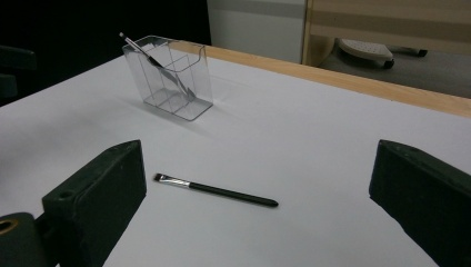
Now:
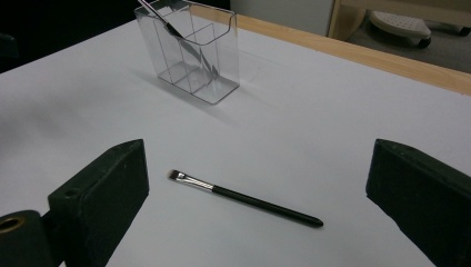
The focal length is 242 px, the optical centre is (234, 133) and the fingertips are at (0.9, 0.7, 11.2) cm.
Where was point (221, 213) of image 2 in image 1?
[197, 203]
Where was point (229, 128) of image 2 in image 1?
[204, 138]
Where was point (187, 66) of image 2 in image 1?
[168, 91]
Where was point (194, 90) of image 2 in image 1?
[175, 110]
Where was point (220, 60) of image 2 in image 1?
[196, 85]
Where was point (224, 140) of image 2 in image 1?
[201, 148]
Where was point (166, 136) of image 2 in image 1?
[150, 148]
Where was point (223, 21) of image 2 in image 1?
[196, 52]
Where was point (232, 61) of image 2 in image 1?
[206, 85]
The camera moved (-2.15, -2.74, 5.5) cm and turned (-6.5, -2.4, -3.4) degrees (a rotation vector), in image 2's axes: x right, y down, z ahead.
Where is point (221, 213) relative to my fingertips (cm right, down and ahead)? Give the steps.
Same point in image 1: (197, 203)
Lens distortion: small
With the camera's turn undone = (197, 203) rotated by (6.5, 2.4, 3.4) degrees = (205, 172)
Shift in y = 172 - 213 = -41 px
Pixels from centre = 172 - 133 = 39 px
Depth = (focal length * move down - pixels from centre * move ahead) / shift = (242 * (-2.74) - 39 * 5.5) / (-41) = (-663.08 - 214.5) / (-41) = -877.58 / (-41) = 21.4 cm
Right of the camera = (x - centre x) * depth / focal length = (221 - 234) * 21.4 / 242 = -1.1 cm
Down from the camera = (y - centre y) * depth / focal length = (213 - 133) * 21.4 / 242 = 7.1 cm
Offset = (right, down, depth) - fingertips = (-1.1, 7.1, 21.4) - (0.9, 0.7, 11.2) = (-2.0, 6.4, 10.2) cm
Between the fingers? no
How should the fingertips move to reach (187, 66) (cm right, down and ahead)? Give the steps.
Same point in image 1: (168, 91)
Lens distortion: small
With the camera's turn undone = (168, 91) rotated by (6.5, 2.4, 3.4) degrees = (181, 59)
Shift in y = 59 - 66 = -7 px, too small to triangulate
Depth by eye ≈ 30.0 cm
Right of the camera = (x - centre x) * depth / focal length = (187 - 234) * 30.0 / 242 = -5.8 cm
Down from the camera = (y - centre y) * depth / focal length = (66 - 133) * 30.0 / 242 = -8.3 cm
Offset = (right, down, depth) - fingertips = (-5.8, -8.3, 30.0) - (0.9, 0.7, 11.2) = (-6.7, -9.0, 18.8) cm
Between the fingers? no
